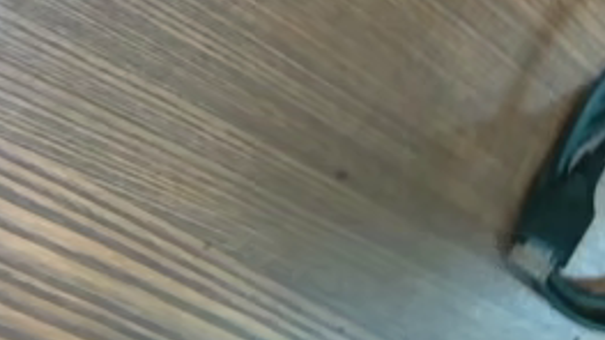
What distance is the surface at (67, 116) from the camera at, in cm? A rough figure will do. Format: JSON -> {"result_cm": 22}
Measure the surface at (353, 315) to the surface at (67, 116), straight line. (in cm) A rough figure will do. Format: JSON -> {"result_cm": 11}
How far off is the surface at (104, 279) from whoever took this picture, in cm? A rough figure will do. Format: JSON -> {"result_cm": 23}
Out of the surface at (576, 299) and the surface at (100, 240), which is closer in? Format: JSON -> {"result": "surface at (100, 240)"}
